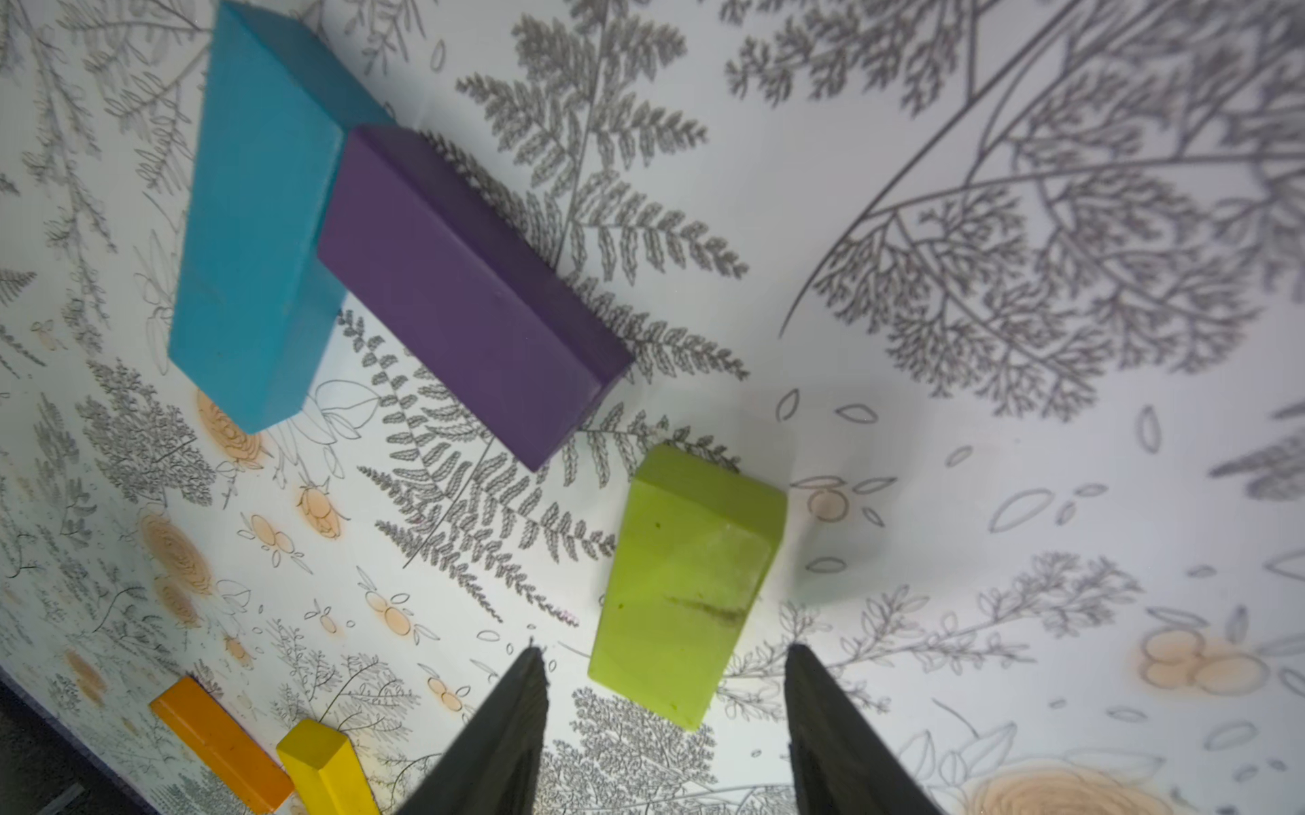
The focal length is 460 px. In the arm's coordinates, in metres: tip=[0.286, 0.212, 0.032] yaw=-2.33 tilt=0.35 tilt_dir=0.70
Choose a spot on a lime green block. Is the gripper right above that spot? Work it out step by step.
Lime green block: pixel (688, 586)
Going straight down, the gripper lands at: (670, 646)
Error right in the image ≈ 0.003 m
Error up in the image ≈ 0.016 m
Image right, in the arm's axes = (cos(yaw), sin(yaw)) = (cos(-2.33), sin(-2.33)) = (-0.688, -0.725)
Image up, in the arm's axes = (-sin(yaw), cos(yaw)) = (0.725, -0.688)
Move = error right · image right + error up · image up = 0.003 · (-0.688, -0.725) + 0.016 · (0.725, -0.688) = (0.010, -0.013) m
Target = tip + move = (0.286, 0.212) + (0.010, -0.013) = (0.296, 0.199) m
Distance to move = √(0.010² + (-0.013)²) = 0.016 m
Lined up (within 0.02 m)? 0.016 < 0.02, so yes
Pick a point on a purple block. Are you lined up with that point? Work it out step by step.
Purple block: pixel (466, 296)
Going straight down, the gripper lands at: (670, 646)
Error right in the image ≈ -0.040 m
Error up in the image ≈ 0.068 m
Image right, in the arm's axes = (cos(yaw), sin(yaw)) = (cos(-2.33), sin(-2.33)) = (-0.688, -0.725)
Image up, in the arm's axes = (-sin(yaw), cos(yaw)) = (0.725, -0.688)
Move = error right · image right + error up · image up = -0.040 · (-0.688, -0.725) + 0.068 · (0.725, -0.688) = (0.077, -0.018) m
Target = tip + move = (0.286, 0.212) + (0.077, -0.018) = (0.363, 0.194) m
Distance to move = √(0.077² + (-0.018)²) = 0.079 m
Lined up (within 0.02 m)? 0.079 ≥ 0.02, so no
